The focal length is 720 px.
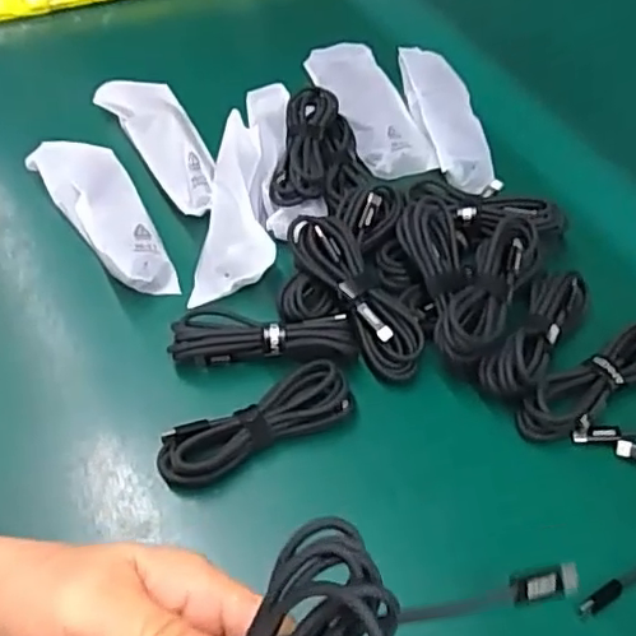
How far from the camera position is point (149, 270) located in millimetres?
457

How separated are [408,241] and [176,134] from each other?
189 mm

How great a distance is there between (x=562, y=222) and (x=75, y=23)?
1.602 ft

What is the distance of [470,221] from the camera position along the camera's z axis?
477mm

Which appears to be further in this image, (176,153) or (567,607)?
(176,153)

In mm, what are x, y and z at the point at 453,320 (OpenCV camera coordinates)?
(76, 2, 403)

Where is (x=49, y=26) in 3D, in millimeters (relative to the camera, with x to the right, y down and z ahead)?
(-248, -270, 676)

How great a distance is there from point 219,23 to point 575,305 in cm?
47.1

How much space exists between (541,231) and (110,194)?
286 millimetres

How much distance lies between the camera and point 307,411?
1.315 ft

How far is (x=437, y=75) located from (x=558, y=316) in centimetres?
24.6

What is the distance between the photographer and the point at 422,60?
0.590 m

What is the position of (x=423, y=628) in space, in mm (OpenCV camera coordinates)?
(51, 148, 338)

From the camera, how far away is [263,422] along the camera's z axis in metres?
0.396

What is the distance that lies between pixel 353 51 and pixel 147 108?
0.598ft

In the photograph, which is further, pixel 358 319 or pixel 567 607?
pixel 358 319

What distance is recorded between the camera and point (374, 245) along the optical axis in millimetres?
470

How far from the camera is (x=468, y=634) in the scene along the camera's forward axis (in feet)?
1.107

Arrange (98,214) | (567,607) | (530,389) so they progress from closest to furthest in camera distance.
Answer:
1. (567,607)
2. (530,389)
3. (98,214)

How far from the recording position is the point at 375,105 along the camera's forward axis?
0.543m

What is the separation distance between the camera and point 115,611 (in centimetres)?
22.1

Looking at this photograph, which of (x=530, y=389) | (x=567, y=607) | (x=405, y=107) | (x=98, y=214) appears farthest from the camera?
(x=405, y=107)
